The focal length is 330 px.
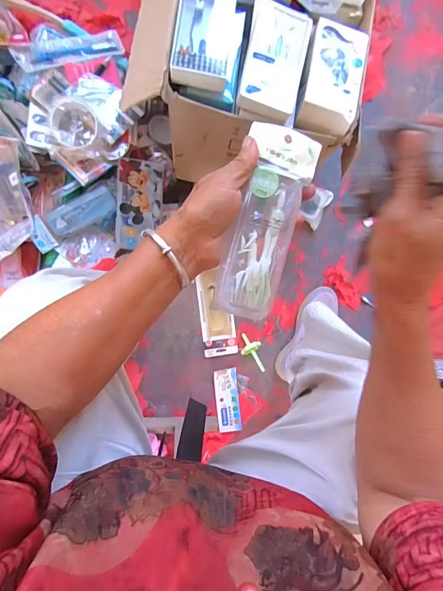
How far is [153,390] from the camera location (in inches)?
29.60

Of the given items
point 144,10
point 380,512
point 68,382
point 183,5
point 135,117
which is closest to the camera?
point 68,382

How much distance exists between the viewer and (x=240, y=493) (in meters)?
0.278

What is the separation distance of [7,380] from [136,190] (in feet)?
1.707

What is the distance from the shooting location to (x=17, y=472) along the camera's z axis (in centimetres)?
19.3

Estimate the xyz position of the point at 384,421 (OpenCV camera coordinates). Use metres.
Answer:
(0.140, 0.108, 0.271)

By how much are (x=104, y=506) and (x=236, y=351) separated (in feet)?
1.863

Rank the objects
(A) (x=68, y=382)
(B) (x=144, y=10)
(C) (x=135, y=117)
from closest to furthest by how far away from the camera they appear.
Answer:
(A) (x=68, y=382) → (B) (x=144, y=10) → (C) (x=135, y=117)

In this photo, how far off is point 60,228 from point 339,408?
0.611 m

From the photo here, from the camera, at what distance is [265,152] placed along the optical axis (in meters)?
0.298

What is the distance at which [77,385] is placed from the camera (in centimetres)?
25.6

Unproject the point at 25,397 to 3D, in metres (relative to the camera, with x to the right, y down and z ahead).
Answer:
(-0.137, 0.072, 0.233)

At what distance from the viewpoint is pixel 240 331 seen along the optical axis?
2.507 feet

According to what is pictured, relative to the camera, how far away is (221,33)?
48.8cm

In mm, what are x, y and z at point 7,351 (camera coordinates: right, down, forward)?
(-152, 41, 238)

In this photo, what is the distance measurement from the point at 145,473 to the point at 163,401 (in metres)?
0.520

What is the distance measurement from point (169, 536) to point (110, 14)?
3.028 ft

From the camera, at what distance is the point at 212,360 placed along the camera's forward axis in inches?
29.93

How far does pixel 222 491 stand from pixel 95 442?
0.133 meters

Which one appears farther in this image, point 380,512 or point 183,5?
point 183,5

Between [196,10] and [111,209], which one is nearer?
[196,10]

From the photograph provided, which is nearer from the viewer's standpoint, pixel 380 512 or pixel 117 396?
pixel 380 512

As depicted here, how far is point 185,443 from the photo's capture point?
1.296 feet
